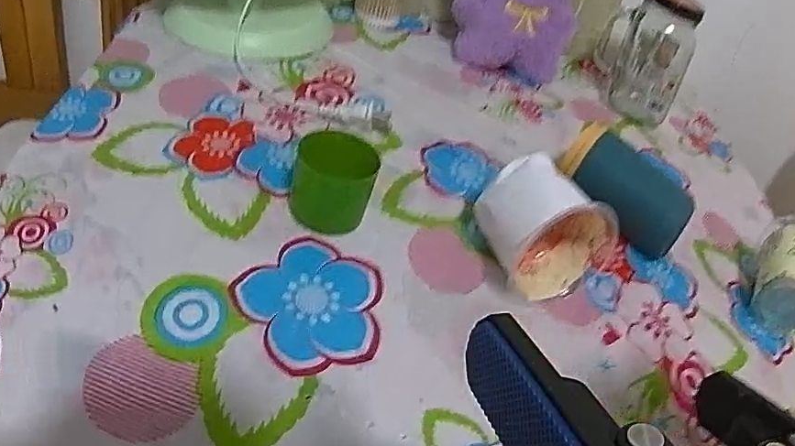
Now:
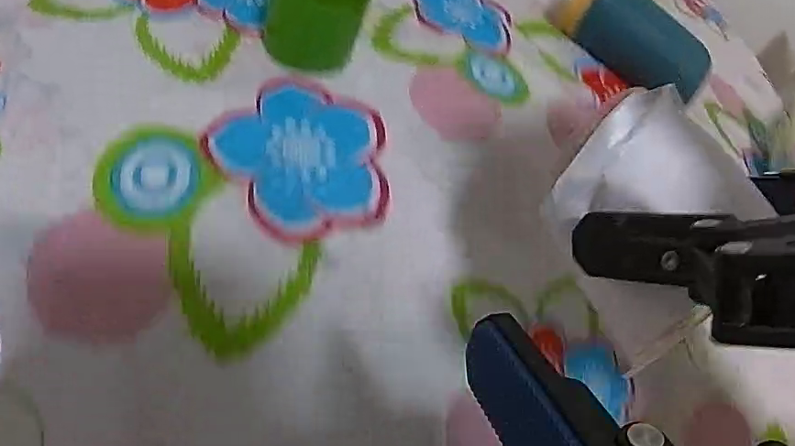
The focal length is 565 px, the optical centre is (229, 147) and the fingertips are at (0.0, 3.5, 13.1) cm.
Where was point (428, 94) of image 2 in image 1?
[425, 252]
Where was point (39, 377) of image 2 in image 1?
out of view
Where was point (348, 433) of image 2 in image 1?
out of view
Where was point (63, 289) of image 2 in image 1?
[112, 397]
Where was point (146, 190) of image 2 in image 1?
[182, 325]
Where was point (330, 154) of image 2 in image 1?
[335, 304]
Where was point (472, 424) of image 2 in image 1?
out of view
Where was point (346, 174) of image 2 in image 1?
[345, 321]
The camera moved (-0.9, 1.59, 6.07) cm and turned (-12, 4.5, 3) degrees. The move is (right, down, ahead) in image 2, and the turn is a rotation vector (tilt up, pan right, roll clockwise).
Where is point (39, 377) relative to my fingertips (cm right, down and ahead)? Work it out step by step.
Same point in image 1: out of view, so can't triangulate
Depth: about 17.4 cm
Right of the camera: about -6.5 cm
Down from the camera: about 7.9 cm
From the fingertips = (right, down, depth) - fingertips = (-6.5, 7.9, 17.4) - (0.0, 3.5, 13.1) = (-6.5, 4.4, 4.3) cm
Between the fingers? no
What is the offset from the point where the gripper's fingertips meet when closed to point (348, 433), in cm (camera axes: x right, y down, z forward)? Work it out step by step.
Same point in image 1: out of view, so can't triangulate
Depth: about 17.0 cm
Right of the camera: about 4.0 cm
Down from the camera: about 9.6 cm
From the fingertips = (right, down, depth) - fingertips = (4.0, 9.6, 17.0) - (0.0, 3.5, 13.1) = (4.0, 6.1, 3.9) cm
Between the fingers? no
